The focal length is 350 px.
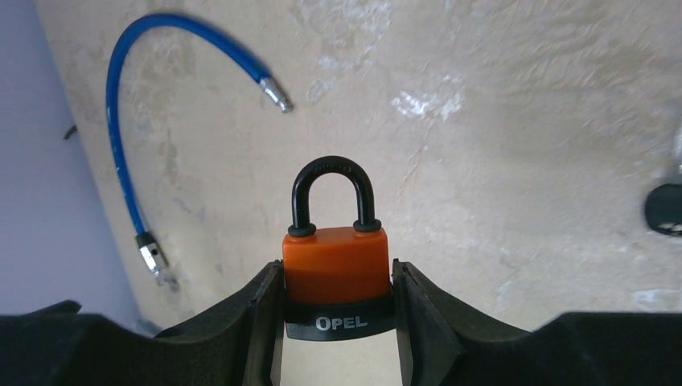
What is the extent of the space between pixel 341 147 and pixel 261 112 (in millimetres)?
88

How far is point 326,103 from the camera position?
0.259 metres

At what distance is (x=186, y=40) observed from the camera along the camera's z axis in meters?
0.335

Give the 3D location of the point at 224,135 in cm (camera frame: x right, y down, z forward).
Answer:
(-12.2, -6.2, 34.5)

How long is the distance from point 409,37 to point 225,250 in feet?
1.035

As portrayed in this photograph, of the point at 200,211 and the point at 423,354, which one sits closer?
the point at 423,354

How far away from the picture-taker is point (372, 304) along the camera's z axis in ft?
0.441

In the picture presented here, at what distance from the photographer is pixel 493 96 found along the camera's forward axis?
0.191 meters

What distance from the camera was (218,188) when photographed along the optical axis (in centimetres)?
38.1

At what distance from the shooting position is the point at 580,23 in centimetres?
16.0

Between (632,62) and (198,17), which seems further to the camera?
(198,17)

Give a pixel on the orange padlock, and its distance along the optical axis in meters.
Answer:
[335,264], 0.133 meters

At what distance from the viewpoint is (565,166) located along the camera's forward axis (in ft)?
0.594

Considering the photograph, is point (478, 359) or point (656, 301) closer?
point (478, 359)

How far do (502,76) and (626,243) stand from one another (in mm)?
106

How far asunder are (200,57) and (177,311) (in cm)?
42.0

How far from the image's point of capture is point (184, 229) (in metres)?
0.459

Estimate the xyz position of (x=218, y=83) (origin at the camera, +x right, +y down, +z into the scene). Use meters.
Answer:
(-0.121, -0.108, 0.326)
